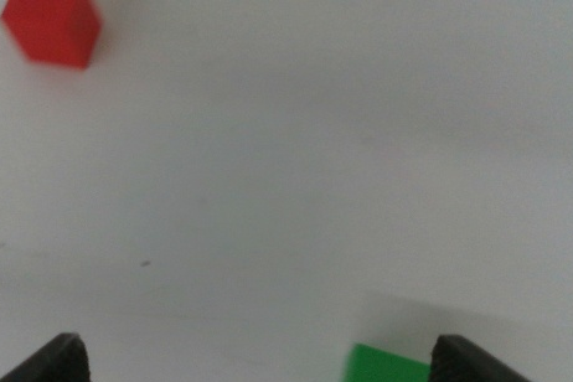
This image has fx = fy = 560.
Query: Would the horizontal pixel coordinate of the centre be larger than that of the red cube at (53,26)?
Result: Yes
Query: Is the statement 'the red cube at (53,26) is to the left of the gripper, as the camera sees it' false or true?
Result: True
